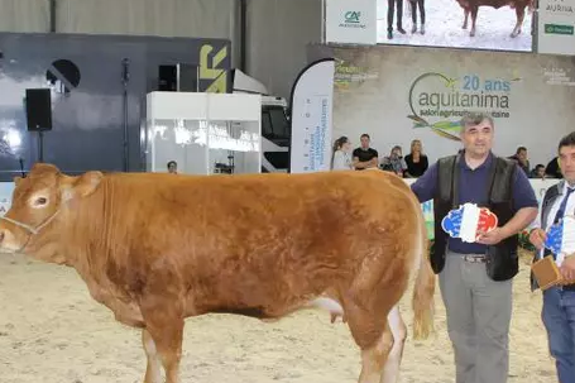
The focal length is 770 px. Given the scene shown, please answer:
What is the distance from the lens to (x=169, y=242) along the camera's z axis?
4014 mm

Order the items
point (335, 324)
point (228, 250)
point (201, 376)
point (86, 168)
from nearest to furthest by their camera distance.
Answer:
point (228, 250) < point (201, 376) < point (335, 324) < point (86, 168)

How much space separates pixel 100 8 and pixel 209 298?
14.0m

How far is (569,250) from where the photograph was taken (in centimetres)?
361

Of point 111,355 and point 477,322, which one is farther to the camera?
point 111,355

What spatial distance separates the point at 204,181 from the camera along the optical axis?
4227 mm

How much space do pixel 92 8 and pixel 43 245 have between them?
13638 millimetres

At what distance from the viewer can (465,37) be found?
1585 cm

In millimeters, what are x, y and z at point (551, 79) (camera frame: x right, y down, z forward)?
(5775, -2452, 17432)

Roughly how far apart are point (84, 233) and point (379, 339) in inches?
66.9

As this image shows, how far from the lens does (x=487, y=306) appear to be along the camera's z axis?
4.01 metres

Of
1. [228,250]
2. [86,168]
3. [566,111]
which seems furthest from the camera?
[566,111]

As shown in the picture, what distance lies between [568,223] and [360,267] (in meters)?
1.03

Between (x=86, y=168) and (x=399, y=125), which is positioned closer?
(x=86, y=168)

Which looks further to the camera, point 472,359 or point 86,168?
point 86,168

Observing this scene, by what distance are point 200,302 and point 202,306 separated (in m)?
0.04

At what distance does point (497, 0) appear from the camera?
16107 millimetres

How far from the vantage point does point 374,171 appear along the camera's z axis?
169 inches

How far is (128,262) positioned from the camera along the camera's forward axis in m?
4.05

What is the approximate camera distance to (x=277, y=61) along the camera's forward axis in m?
18.4

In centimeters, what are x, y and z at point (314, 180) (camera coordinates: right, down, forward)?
(14, -6, 421)

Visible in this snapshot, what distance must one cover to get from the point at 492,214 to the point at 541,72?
570 inches

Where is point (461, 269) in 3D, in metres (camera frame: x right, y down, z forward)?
(0.90, 0.41, 4.04)
